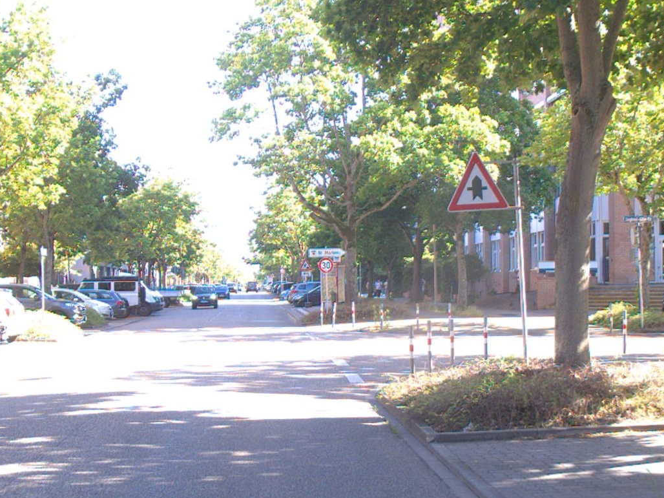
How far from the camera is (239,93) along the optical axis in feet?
132

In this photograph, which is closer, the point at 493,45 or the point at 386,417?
the point at 386,417

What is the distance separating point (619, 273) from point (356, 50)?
36461 mm

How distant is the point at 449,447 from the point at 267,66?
31.3 m

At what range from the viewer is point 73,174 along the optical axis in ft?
133

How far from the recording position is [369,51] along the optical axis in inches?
602

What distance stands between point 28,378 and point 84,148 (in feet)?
71.3

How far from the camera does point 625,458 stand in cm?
906

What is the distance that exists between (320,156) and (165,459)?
3290 cm

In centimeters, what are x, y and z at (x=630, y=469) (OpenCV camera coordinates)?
(241, 170, 844)

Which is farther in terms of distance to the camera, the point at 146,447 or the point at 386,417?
the point at 386,417

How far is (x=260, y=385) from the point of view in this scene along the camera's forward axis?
16.3m

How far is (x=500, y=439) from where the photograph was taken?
1028 centimetres

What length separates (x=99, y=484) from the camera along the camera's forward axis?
8120 mm

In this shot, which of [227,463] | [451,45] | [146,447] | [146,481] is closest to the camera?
[146,481]

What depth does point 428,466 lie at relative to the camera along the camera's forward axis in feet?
30.1

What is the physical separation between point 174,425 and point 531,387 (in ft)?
12.9

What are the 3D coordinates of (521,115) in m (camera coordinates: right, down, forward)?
(8.37, -5.60, 46.50)

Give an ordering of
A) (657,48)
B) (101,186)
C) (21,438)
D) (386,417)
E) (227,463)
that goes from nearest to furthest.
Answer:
(227,463)
(21,438)
(386,417)
(657,48)
(101,186)

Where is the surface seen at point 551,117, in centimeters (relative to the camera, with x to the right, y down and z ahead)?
(729, -413, 3500)

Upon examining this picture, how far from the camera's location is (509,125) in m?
44.1

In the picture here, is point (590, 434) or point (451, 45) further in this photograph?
point (451, 45)

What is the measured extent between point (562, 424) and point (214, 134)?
29735 millimetres
